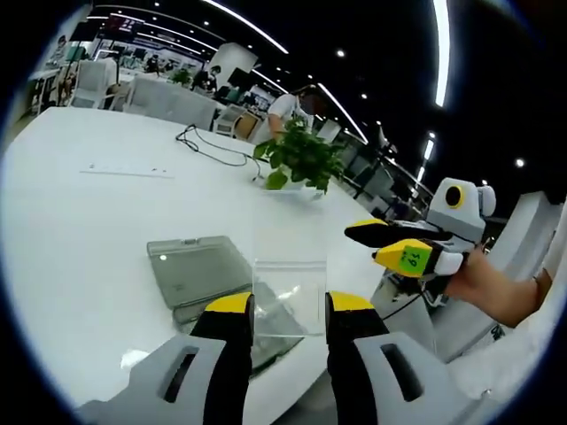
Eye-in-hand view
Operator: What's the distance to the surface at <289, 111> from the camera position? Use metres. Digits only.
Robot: 1.43
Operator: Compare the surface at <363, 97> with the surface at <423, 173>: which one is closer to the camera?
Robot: surface at <363, 97>
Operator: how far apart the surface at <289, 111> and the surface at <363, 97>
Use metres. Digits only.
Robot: 3.46
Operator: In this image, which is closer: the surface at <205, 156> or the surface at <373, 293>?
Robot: surface at <373, 293>
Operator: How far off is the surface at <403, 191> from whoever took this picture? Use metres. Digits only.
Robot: 4.46
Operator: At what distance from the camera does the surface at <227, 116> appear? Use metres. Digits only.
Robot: 2.50
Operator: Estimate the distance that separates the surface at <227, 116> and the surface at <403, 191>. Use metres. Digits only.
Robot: 4.68
